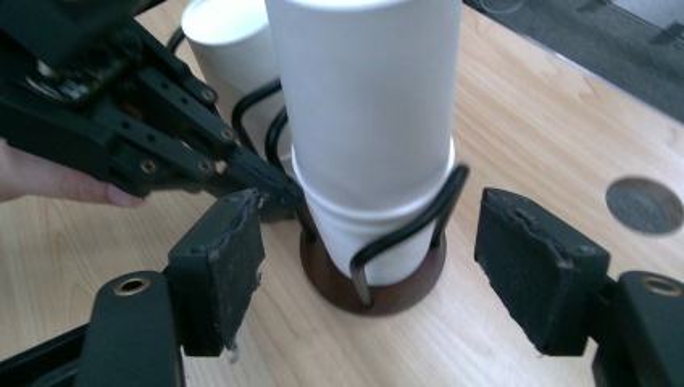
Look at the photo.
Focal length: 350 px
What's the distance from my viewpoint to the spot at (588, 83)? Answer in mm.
318mm from the camera.
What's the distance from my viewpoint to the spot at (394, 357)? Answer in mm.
230mm from the camera.
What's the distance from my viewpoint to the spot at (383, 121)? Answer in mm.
113mm from the camera.
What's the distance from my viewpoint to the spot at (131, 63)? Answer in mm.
149mm from the camera.
